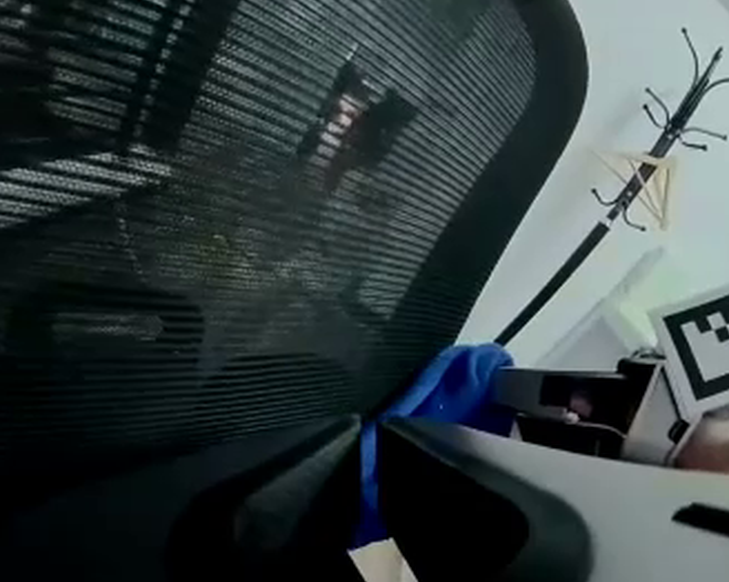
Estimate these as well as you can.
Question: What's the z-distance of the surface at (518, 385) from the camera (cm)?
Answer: 21.8 centimeters

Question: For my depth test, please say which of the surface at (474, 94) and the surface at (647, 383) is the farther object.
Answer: the surface at (474, 94)

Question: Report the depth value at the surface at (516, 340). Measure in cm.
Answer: 147.5 centimeters

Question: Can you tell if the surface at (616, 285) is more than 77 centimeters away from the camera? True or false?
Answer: true

